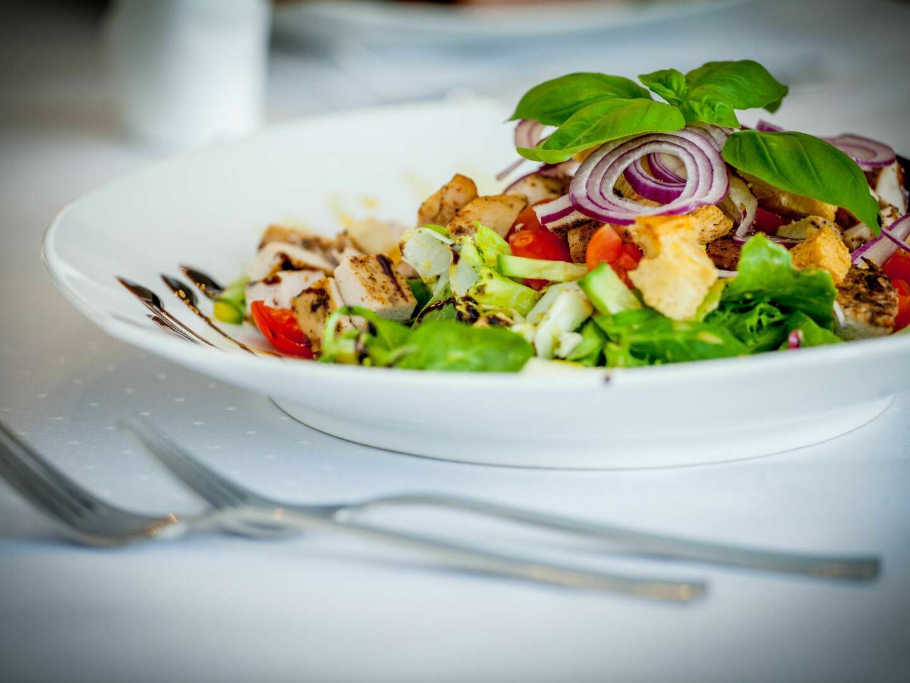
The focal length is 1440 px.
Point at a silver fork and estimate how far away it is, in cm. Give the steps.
Pixel: (533, 517)
Edge pixels: (128, 424), (876, 572)
Apparent size = √((876 − 128)² + (572 − 424)²) = 763 px
Actual size ≈ 17.9 cm
Distance from the camera = focal length × actual size ÷ apparent size = 1440 × 17.9 ÷ 763 = 33.8 cm
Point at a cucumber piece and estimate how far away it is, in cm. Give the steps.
Pixel: (539, 269)
Edge pixels: (498, 264), (586, 272)
Apparent size = √((586 − 498)² + (272 − 264)²) = 88 px
Actual size ≈ 2.6 cm
Distance from the camera = focal length × actual size ÷ apparent size = 1440 × 2.6 ÷ 88 = 42.5 cm
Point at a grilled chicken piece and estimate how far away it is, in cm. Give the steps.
Pixel: (285, 260)
Edge pixels: (246, 264), (332, 263)
Apparent size = √((332 − 246)² + (264 − 263)²) = 86 px
Actual size ≈ 3.0 cm
Distance from the camera = focal length × actual size ÷ apparent size = 1440 × 3.0 ÷ 86 = 50.2 cm
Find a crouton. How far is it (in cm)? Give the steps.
Pixel: (672, 265)
Edge pixels: (661, 216), (684, 319)
Apparent size = √((684 − 661)² + (319 − 216)²) = 106 px
Actual size ≈ 2.8 cm
Distance from the camera = focal length × actual size ÷ apparent size = 1440 × 2.8 ÷ 106 = 38.0 cm
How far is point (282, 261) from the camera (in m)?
0.500
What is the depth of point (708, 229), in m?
0.422
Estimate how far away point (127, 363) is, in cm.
47.5
